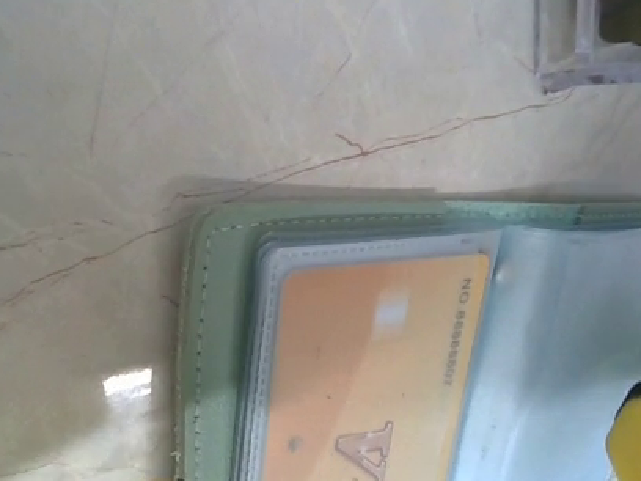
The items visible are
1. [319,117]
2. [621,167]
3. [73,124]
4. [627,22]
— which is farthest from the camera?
[621,167]

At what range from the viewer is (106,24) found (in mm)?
85

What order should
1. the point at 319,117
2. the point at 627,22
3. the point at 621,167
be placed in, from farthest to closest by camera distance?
the point at 621,167
the point at 627,22
the point at 319,117

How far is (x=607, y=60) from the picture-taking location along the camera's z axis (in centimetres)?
13.8

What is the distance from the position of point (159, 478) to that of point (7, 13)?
0.266 feet

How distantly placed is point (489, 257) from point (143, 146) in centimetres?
8.1

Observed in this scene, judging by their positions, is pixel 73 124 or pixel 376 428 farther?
pixel 376 428

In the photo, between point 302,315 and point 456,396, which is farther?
point 456,396

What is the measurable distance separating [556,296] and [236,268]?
89 mm

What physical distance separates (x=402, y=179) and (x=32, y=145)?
7.0 centimetres

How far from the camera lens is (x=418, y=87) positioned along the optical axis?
0.400 ft

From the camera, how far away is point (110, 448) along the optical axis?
102 millimetres

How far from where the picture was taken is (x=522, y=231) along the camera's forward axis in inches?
5.74

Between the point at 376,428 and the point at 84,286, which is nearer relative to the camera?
the point at 84,286

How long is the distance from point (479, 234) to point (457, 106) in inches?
1.09

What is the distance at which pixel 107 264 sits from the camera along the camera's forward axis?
94 mm

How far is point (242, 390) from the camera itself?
10.9 centimetres

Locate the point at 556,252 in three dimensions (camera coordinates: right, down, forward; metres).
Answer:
(0.056, 0.003, 0.152)

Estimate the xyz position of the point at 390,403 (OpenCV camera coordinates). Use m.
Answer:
(0.014, 0.034, 0.129)

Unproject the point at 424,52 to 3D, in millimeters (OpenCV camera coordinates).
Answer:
(19, -35, 121)

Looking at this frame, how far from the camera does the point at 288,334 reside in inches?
4.30

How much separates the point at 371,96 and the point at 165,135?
0.040m

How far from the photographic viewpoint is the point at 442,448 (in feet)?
0.472
